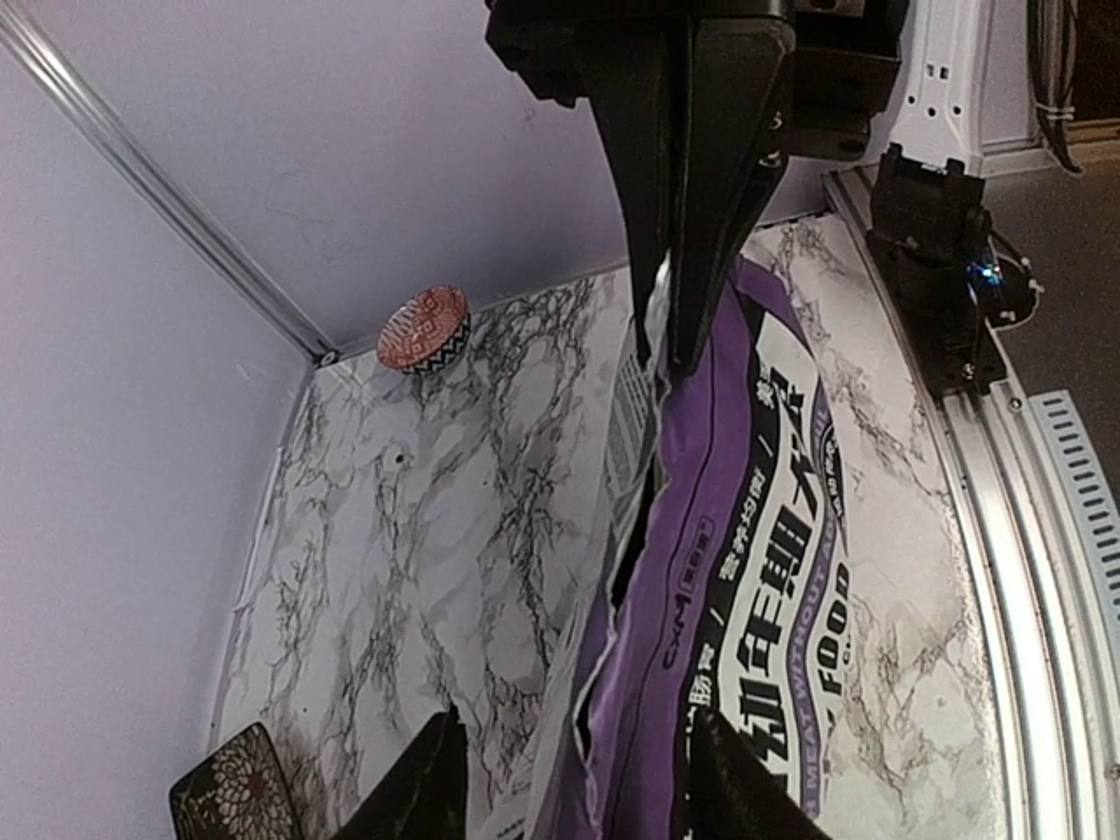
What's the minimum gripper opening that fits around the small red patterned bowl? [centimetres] 11.2
